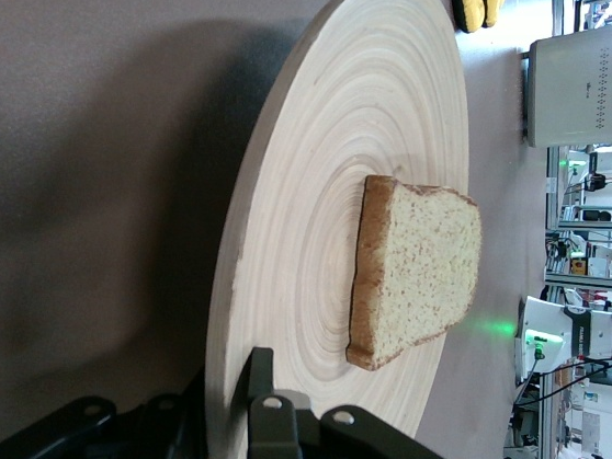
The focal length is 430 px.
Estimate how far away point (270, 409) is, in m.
0.116
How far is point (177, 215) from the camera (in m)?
0.173
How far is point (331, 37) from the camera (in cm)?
16.1
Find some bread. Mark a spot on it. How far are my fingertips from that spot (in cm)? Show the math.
Where the fingertips would meet: at (237, 388), depth ≈ 16.4 cm
Bread: at (420, 237), depth ≈ 26.9 cm
Forward = object depth - fingertip depth = 26.9 - 16.4 = 10.5 cm
Right of the fingertips ≈ 10.9 cm
Down from the fingertips ≈ -5.7 cm
Straight-line distance = √(forward² + right² + down²) = √(10.5² + 10.9² + (-5.7)²) = 16.2 cm
